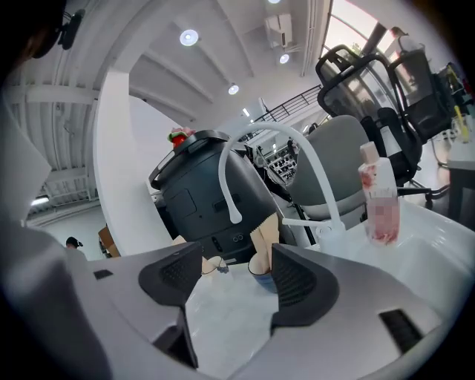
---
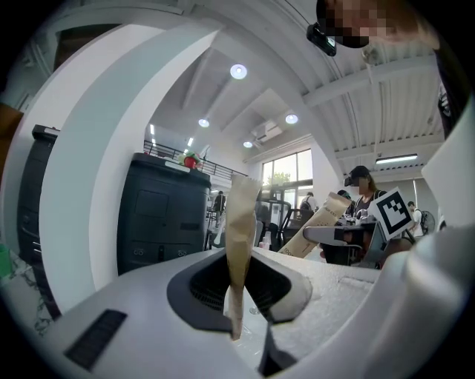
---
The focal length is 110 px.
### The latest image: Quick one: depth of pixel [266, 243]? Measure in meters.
Pixel [266, 243] has a depth from the camera of 0.64 m.

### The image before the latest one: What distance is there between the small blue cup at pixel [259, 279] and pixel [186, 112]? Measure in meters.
The vector from the small blue cup at pixel [259, 279] to pixel [186, 112] has a length of 6.47 m.

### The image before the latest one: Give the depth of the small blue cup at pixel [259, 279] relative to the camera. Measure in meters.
The small blue cup at pixel [259, 279] is at a depth of 0.19 m.

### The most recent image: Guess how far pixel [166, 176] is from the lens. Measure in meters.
The distance between the lens and pixel [166, 176] is 0.53 m.

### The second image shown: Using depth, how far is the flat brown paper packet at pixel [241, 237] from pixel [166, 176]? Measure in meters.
The distance separating the flat brown paper packet at pixel [241, 237] and pixel [166, 176] is roughly 0.59 m.

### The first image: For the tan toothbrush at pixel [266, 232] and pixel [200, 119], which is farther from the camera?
Given the tan toothbrush at pixel [266, 232] and pixel [200, 119], the farther one from the lens is pixel [200, 119].

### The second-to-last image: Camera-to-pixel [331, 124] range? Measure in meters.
Along the camera's viewing axis, pixel [331, 124] is 0.25 m out.

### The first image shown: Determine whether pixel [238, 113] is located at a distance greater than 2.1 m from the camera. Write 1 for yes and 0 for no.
1

